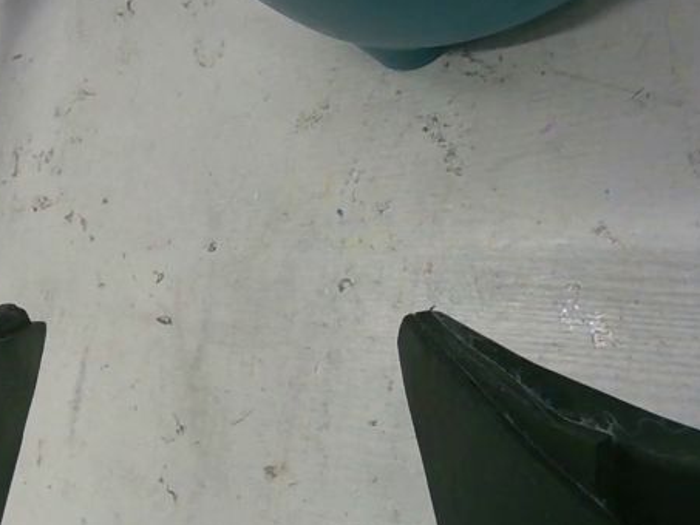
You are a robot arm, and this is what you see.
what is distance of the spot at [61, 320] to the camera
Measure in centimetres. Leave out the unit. 36.9
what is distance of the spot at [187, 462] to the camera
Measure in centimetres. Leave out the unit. 30.0
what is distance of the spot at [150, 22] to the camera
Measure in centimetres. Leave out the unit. 38.4
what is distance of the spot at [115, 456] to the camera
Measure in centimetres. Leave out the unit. 32.4
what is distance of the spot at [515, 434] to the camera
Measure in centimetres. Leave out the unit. 9.8
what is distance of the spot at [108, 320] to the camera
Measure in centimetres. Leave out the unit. 34.8
